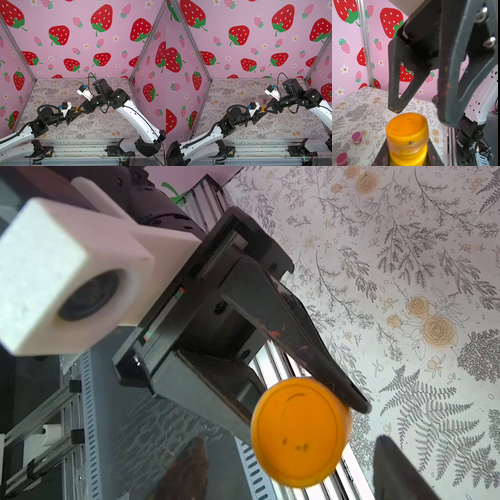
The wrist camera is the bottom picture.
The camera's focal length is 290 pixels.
<question>How wide does the lid at (299,432) measure?</question>
<answer>roughly 3.3 centimeters</answer>
<question>What's the camera's distance to the lid at (299,432)?</question>
<answer>roughly 10.0 centimeters</answer>
